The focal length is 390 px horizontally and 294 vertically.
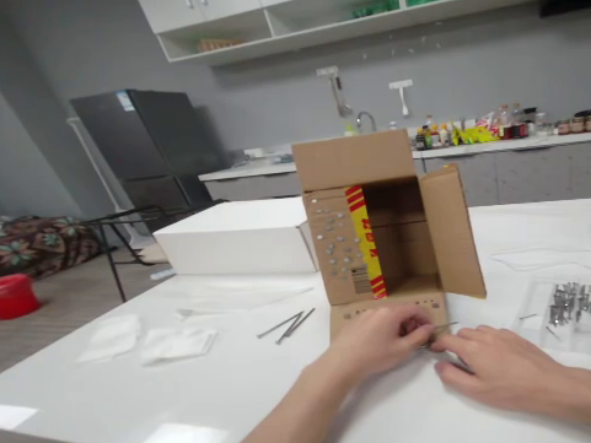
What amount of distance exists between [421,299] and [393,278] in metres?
0.124

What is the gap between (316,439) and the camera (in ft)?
1.000

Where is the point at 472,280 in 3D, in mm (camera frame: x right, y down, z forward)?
(192, 87, 388)

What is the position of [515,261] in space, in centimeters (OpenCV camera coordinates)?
(36.4, 8.9, 57.3)

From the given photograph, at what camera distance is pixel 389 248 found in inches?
23.82

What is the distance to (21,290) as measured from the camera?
10.577 ft

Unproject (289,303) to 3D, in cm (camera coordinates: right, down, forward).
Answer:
(-0.5, 17.9, 64.8)

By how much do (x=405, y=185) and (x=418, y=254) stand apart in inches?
5.85

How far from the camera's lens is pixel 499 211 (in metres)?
0.795

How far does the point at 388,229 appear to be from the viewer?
61.0cm

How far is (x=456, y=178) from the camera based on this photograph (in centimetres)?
38.3

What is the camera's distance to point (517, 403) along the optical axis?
0.268 metres

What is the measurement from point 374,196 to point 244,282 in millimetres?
368

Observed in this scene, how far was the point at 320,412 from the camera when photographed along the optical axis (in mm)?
316

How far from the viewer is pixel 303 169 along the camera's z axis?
0.510 metres
